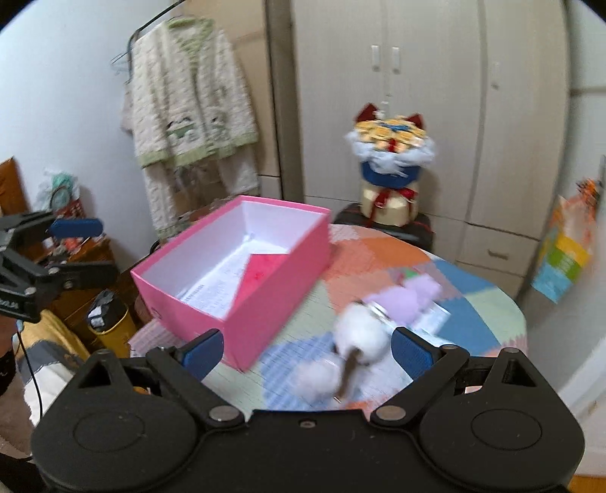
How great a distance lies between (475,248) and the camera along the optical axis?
1.04 metres

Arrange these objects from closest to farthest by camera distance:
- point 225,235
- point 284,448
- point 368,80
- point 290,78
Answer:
point 284,448 → point 225,235 → point 368,80 → point 290,78

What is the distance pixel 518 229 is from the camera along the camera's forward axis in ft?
2.94

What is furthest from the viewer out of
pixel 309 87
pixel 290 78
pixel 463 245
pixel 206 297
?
pixel 290 78

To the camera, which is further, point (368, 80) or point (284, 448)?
point (368, 80)

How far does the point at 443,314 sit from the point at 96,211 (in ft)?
5.55

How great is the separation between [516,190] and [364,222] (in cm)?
62.2

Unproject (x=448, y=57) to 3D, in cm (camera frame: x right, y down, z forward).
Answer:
(48.3, -72.1, 67.0)

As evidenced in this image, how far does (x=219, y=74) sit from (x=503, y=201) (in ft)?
4.20

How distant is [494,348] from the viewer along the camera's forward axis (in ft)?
1.19

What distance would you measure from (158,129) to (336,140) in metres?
0.70

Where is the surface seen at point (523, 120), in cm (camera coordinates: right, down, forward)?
(76.0, -52.1, 66.7)

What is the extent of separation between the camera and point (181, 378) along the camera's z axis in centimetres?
6.8

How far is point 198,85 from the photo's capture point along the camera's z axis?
0.93 metres

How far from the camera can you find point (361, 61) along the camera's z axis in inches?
31.85

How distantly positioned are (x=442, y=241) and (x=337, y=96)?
0.72m

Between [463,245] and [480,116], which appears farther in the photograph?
[463,245]

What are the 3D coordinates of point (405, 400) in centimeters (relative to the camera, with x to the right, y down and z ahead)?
(2.4, 3.3, 6.2)

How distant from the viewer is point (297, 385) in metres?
0.31

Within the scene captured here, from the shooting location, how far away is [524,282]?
39.44 inches

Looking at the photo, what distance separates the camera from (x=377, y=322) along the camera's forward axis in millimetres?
339

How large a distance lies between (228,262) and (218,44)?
1.03m
